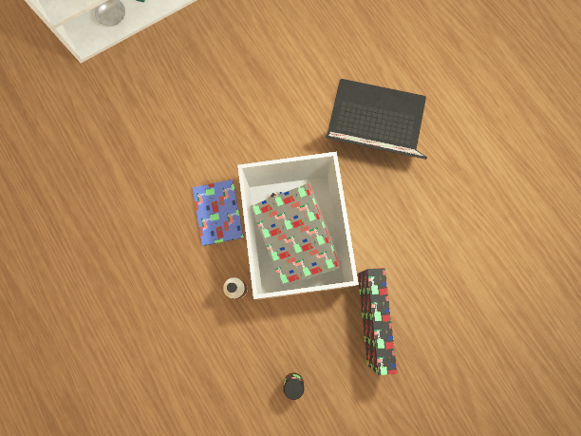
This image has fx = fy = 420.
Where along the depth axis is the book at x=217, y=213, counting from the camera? 4.8 feet
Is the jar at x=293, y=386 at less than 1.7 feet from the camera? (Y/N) N
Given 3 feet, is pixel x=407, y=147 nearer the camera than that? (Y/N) N
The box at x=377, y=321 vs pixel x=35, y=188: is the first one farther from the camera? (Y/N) N
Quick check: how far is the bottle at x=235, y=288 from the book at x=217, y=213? 1.0 feet
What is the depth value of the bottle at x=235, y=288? 4.1 feet
